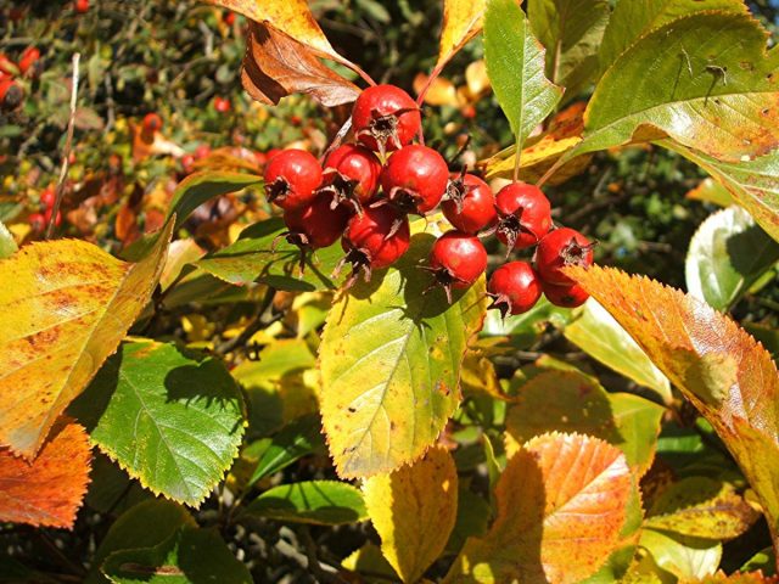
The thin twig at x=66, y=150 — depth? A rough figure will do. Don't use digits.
Two hundred ninety-nine millimetres.
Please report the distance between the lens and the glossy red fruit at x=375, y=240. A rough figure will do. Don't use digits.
Two hundred thirty-eight millimetres.
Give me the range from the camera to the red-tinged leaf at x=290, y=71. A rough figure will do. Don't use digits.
Two hundred sixty-one millimetres.
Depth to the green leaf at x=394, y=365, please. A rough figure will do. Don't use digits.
Two hundred fifty millimetres.
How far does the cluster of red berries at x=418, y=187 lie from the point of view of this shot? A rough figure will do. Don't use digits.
Two hundred thirty-three millimetres.
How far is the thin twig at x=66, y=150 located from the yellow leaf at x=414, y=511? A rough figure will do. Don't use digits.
One hundred thirty-one millimetres.
